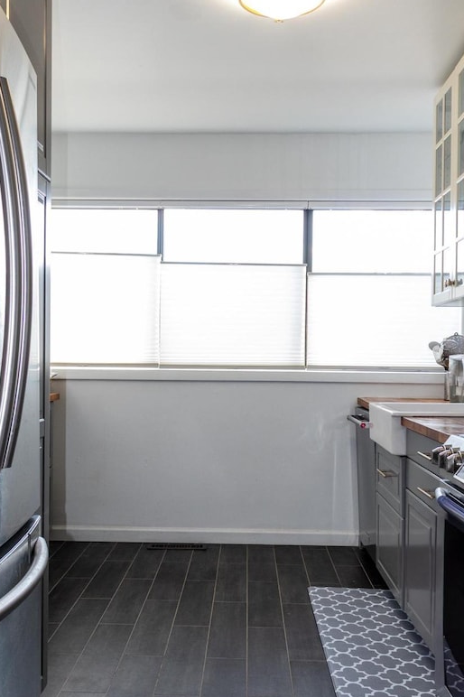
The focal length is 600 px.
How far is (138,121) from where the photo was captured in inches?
146

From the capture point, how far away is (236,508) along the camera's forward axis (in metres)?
3.81

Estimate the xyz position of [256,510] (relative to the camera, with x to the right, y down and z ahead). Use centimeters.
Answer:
(16, 103, 381)

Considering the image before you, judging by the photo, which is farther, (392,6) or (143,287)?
(143,287)

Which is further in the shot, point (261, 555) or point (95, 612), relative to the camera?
point (261, 555)

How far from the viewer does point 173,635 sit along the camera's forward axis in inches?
97.0

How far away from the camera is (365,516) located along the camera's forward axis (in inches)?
136

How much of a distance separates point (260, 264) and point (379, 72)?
131cm

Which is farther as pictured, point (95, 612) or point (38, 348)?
point (95, 612)

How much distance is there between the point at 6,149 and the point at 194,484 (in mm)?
2944

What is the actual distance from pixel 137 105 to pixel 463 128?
1.79 meters

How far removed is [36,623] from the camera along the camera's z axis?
145cm

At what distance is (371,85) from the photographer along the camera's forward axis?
10.5 feet

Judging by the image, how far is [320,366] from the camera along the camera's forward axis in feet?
12.8

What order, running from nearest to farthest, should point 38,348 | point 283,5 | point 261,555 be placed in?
point 38,348 < point 283,5 < point 261,555

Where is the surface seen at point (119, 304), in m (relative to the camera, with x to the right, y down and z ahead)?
(-0.73, -0.28, 3.92)

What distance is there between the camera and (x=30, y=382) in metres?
1.44

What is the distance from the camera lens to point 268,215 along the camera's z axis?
3.96m

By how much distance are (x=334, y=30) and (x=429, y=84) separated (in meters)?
0.78

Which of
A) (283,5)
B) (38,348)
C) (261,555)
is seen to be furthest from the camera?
(261,555)

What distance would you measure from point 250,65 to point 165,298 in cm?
150

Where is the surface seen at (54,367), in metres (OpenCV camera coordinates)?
(-1.14, 0.13, 3.87)

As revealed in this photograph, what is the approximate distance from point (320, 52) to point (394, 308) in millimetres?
1640
